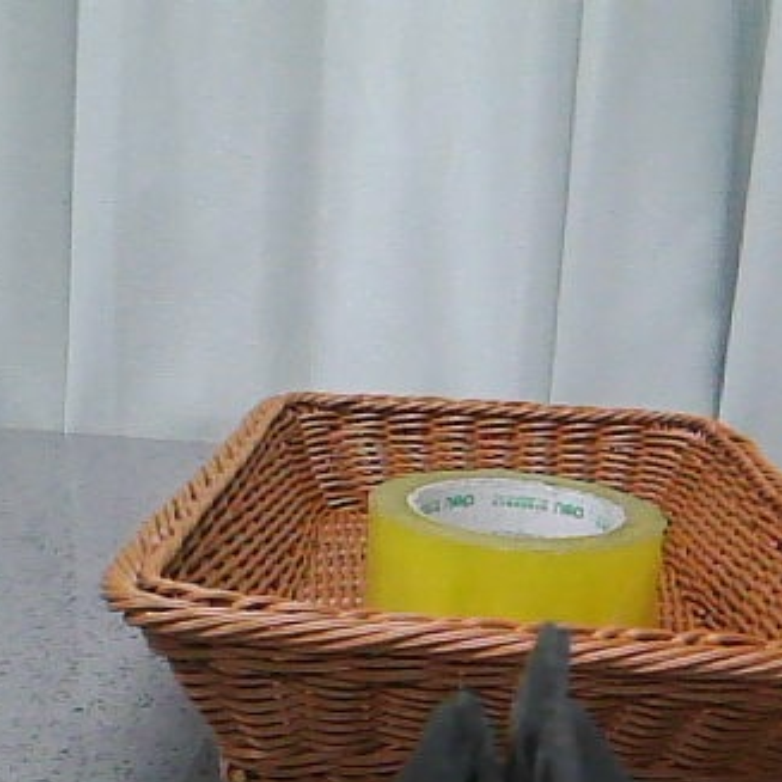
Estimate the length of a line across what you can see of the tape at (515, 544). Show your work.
Real size ≈ 10.3 cm
Edge pixels: (369, 536), (660, 556)
Size in the image = √((660 - 369)² + (556 - 536)²) = 292 px
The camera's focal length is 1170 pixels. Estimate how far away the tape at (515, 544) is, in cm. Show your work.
Depth = focal length · real size / size in the image = 1170 · 10.3 / 292 = 41.3 cm
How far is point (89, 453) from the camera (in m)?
0.73
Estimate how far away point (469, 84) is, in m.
0.73
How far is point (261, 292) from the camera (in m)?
0.76
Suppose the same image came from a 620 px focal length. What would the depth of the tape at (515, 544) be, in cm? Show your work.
Depth = focal length · real size / size in the image = 620 · 10.3 / 292 = 21.9 cm
